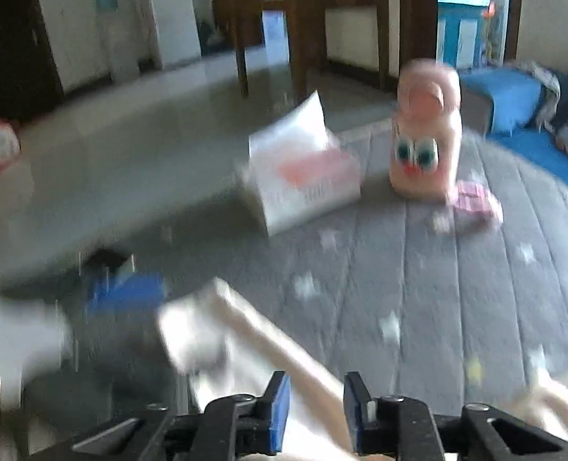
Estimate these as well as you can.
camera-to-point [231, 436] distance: 0.07 m
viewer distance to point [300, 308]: 0.34 m
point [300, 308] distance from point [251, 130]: 2.26 m
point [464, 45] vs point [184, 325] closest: point [184, 325]
